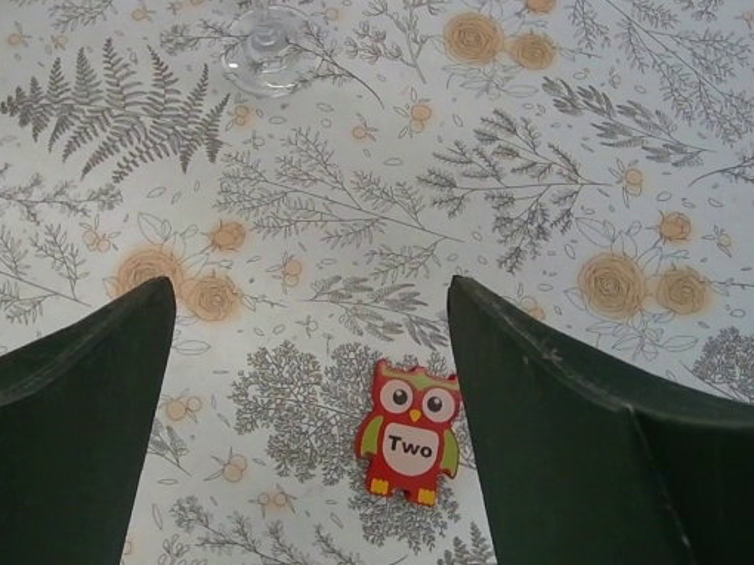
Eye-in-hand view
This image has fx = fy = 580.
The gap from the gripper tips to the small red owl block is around 7.7 inches.
